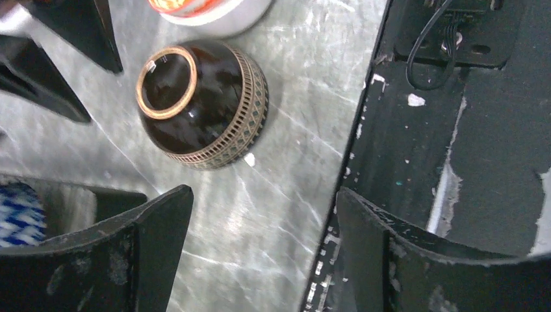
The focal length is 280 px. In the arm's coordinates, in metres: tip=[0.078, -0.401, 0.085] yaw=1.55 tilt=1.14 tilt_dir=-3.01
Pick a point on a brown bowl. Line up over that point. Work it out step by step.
Brown bowl: at (201, 87)
Where the gripper would land: (295, 200)
Offset right in the image ≈ -0.052 m
Offset up in the image ≈ 0.074 m
Image right, in the arm's axes = (cos(yaw), sin(yaw)) = (cos(1.55), sin(1.55)) = (0.021, 1.000)
Image up, in the arm's axes = (-sin(yaw), cos(yaw)) = (-1.000, 0.021)
Move = offset right * image right + offset up * image up = -0.052 * (0.021, 1.000) + 0.074 * (-1.000, 0.021) = (-0.075, -0.050) m
Target = tip + move = (0.078, -0.401) + (-0.075, -0.050) = (0.003, -0.451) m
Distance to move = sqrt((-0.075)^2 + (-0.050)^2) = 0.090 m
Lined up to begin with (within 0.02 m)? 0.090 >= 0.02, so no
